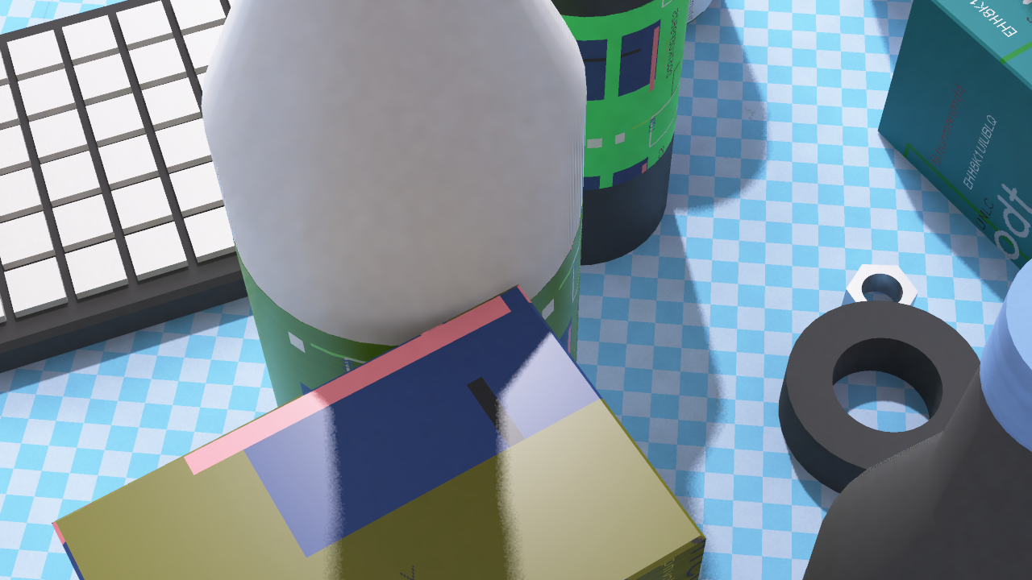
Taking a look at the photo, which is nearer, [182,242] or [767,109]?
[182,242]

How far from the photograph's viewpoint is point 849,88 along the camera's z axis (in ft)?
1.85

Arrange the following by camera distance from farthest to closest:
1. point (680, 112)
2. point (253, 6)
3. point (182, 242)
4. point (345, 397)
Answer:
point (680, 112) → point (182, 242) → point (345, 397) → point (253, 6)

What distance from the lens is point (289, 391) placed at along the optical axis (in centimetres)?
37.1

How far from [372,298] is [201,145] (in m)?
0.23

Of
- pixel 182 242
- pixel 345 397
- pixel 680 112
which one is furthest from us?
pixel 680 112

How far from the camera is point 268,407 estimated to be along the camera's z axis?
1.623 ft

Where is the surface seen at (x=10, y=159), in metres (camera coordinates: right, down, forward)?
(-0.164, -0.043, 0.528)

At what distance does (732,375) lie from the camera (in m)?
0.50

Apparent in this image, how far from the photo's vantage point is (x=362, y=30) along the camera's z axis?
277 millimetres

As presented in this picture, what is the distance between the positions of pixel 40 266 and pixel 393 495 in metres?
0.24

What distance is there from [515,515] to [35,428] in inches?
9.57

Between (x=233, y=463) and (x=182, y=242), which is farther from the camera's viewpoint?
(x=182, y=242)

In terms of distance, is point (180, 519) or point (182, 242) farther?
point (182, 242)

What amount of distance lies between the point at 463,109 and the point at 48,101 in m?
0.29

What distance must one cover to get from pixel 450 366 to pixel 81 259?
0.23m

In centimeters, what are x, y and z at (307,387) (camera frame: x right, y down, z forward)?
(-4.6, 2.2, 35.9)

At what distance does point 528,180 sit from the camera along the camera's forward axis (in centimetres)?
30.4

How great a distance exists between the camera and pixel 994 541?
0.872ft

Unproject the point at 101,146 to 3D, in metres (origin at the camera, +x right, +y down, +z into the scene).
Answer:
(-0.136, -0.047, 0.534)

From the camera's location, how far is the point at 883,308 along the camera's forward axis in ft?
1.61

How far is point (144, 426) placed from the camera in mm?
491

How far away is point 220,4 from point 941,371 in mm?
273
